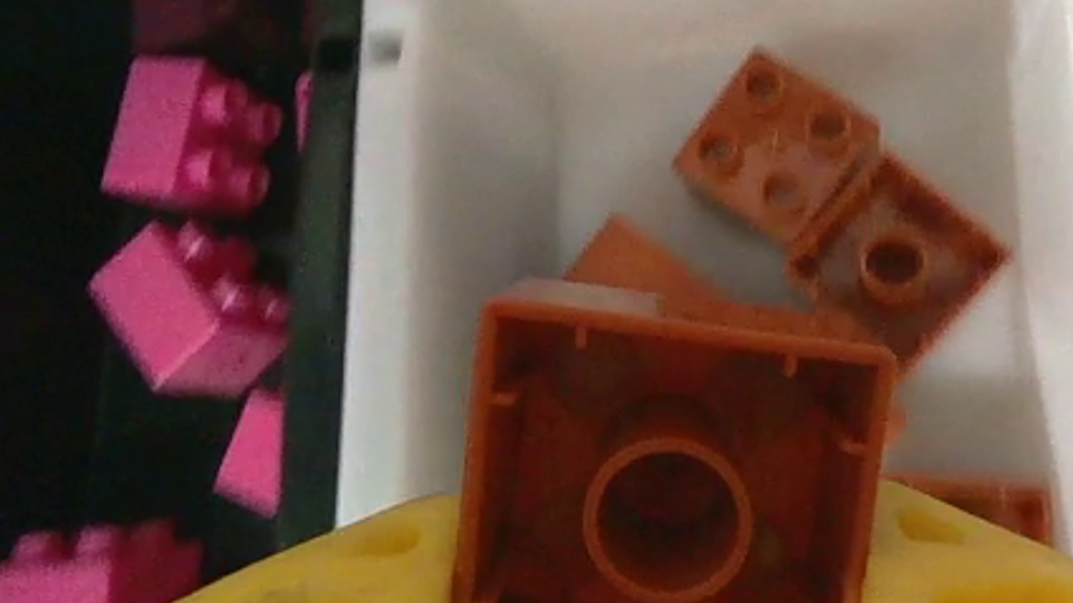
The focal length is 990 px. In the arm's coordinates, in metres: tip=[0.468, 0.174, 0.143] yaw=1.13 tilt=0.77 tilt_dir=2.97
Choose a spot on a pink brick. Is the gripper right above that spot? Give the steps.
Pink brick: at (190, 140)
Spot straight below the gripper: (646, 546)
Gap right in the image ≈ -0.127 m
Gap up in the image ≈ 0.081 m
Image right, in the arm's axes = (cos(yaw), sin(yaw)) = (cos(1.13), sin(1.13)) = (0.427, 0.904)
Image up, in the arm's axes = (-sin(yaw), cos(yaw)) = (-0.904, 0.427)
Move = gap right × image right + gap up × image up = -0.127 × (0.427, 0.904) + 0.081 × (-0.904, 0.427) = (-0.127, -0.080) m
Goal = tip + move = (0.468, 0.174) + (-0.127, -0.080) = (0.341, 0.094) m
Length of the move = √((-0.127)² + (-0.080)²) = 0.150 m
Lined up (within 0.02 m)? 0.150 ≥ 0.02, so no
